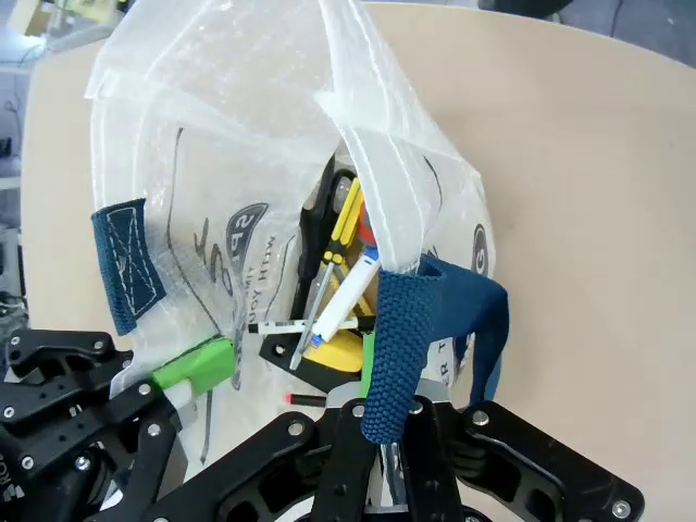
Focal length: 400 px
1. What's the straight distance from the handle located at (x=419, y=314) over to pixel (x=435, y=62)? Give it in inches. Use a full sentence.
distance from the handle located at (x=419, y=314) to pixel (x=435, y=62) is roughly 13.4 in
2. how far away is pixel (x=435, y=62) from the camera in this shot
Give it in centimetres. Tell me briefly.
The camera is separated from pixel (x=435, y=62) by 34.4 cm.
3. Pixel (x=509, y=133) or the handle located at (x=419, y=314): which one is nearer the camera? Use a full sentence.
Comparing pixel (x=509, y=133) and the handle located at (x=419, y=314), the smaller distance from the camera belongs to the handle located at (x=419, y=314).
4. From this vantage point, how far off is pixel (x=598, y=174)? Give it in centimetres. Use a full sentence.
From the viewpoint of this photo, pixel (x=598, y=174) is 31.3 cm away.
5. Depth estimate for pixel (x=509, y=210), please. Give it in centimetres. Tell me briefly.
Pixel (x=509, y=210) has a depth from the camera of 34.4 cm.
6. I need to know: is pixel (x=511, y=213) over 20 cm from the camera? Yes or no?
Yes
